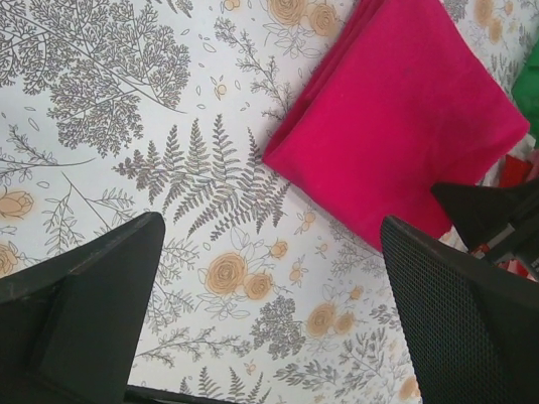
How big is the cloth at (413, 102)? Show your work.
Physical size ≈ 21.8 cm
Opposite edges: (327, 210), (463, 41)
Size in the image = √((463 − 327)² + (210 − 41)²) = 217 px
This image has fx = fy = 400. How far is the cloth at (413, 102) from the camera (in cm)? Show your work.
Distance = focal length × physical size / size in the image = 400 × 21.8 / 217 = 40.2 cm
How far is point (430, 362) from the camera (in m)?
0.101
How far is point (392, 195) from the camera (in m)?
0.421
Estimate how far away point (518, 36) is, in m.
0.523
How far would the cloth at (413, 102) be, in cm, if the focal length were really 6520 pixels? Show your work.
Distance = focal length × physical size / size in the image = 6520 × 21.8 / 217 = 655.0 cm
